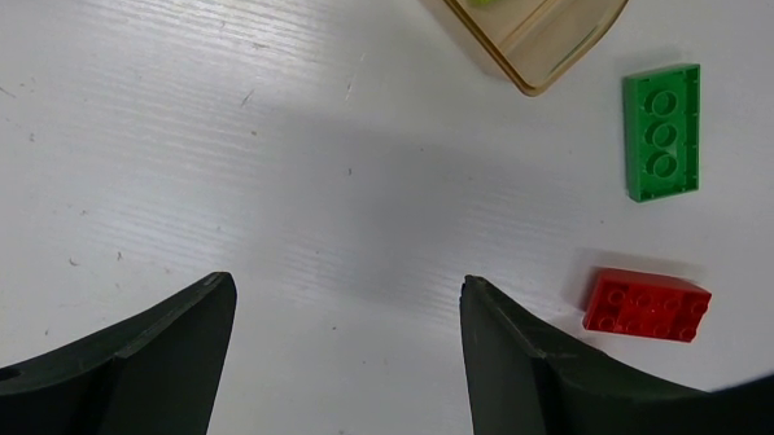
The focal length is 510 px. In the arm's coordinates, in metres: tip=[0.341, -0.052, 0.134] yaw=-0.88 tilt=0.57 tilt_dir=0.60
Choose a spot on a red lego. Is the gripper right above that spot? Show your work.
Red lego: pixel (632, 303)
Spot straight below the gripper: (335, 191)
Error right in the picture: about 0.159 m
Error up in the picture: about -0.059 m
Picture right, in the arm's axes = (cos(yaw), sin(yaw)) = (cos(-0.88), sin(-0.88)) = (0.637, -0.771)
Picture up, in the arm's axes = (-sin(yaw), cos(yaw)) = (0.771, 0.637)
Move = error right * picture right + error up * picture up = 0.159 * (0.637, -0.771) + (-0.059) * (0.771, 0.637) = (0.056, -0.160) m
Goal = tip + move = (0.341, -0.052) + (0.056, -0.160) = (0.397, -0.212) m
Length of the move = sqrt(0.056^2 + (-0.160)^2) = 0.170 m
Lined up (within 0.02 m)? 0.170 >= 0.02, so no
